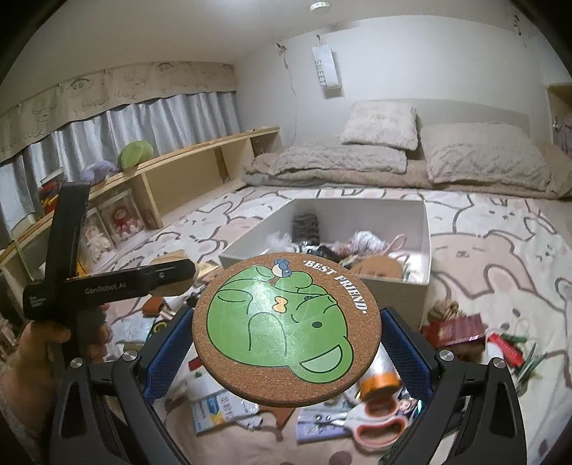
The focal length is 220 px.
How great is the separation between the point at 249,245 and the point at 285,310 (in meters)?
0.324

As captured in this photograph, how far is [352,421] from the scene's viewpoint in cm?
16.5

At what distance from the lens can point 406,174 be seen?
792 millimetres

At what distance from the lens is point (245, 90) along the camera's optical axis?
1346 millimetres

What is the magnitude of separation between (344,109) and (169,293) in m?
1.380

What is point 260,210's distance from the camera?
33.66 inches

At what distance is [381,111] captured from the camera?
0.900 metres

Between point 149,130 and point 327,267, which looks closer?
point 327,267

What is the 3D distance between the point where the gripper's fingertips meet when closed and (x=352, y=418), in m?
0.158

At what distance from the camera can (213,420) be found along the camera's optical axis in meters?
0.192

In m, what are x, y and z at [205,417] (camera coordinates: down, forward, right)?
(0.208, 0.195, -0.101)

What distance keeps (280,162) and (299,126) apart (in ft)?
1.611

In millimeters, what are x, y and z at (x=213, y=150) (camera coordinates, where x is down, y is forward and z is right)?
(-623, 1276, -482)

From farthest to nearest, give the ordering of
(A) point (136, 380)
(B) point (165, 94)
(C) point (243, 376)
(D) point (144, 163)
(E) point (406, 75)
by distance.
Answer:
(B) point (165, 94) → (E) point (406, 75) → (D) point (144, 163) → (C) point (243, 376) → (A) point (136, 380)

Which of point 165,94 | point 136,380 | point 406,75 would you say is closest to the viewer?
point 136,380

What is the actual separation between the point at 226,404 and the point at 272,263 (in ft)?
0.690

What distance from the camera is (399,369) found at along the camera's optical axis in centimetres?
8.1

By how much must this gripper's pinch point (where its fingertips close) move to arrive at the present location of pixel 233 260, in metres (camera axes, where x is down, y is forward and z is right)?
(-0.015, 0.200, -0.084)

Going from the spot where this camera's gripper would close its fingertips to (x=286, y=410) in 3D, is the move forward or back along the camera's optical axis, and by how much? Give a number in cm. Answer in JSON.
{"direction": "forward", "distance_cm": 7.4}

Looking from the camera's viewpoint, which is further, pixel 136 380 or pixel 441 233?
pixel 441 233

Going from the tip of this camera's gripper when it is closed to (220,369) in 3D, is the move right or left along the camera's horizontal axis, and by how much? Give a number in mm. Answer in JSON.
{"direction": "left", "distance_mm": 28}

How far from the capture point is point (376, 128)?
35.48 inches

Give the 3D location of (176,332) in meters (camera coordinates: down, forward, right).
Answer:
(0.039, 0.086, -0.051)

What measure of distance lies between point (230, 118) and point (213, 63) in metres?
0.480

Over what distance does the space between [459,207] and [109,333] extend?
84.9 cm

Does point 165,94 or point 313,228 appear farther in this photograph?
point 165,94

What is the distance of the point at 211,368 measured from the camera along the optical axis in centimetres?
7.6
